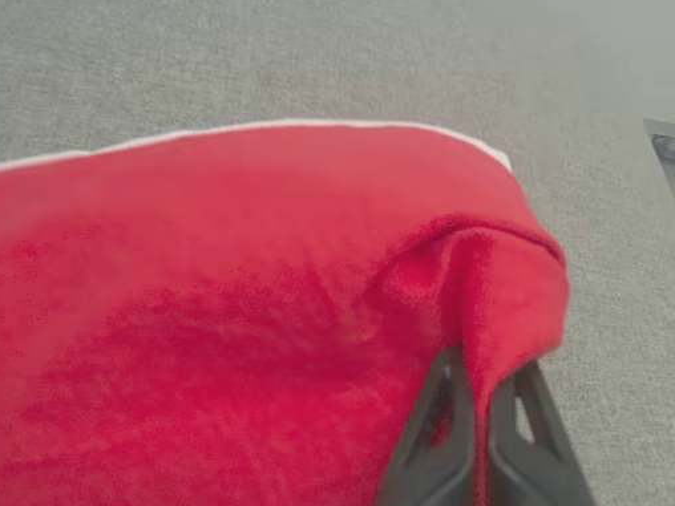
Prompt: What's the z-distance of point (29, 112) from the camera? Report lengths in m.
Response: Approx. 0.231 m.

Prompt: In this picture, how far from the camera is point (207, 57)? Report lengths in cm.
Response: Approx. 26.3 cm.

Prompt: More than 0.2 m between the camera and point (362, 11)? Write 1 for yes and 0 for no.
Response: 1

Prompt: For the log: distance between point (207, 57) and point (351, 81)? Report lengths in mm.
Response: Approx. 53 mm.

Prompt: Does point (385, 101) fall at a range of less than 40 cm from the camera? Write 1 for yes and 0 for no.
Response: 1

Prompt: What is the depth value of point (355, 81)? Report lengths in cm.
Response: Approx. 26.4 cm.

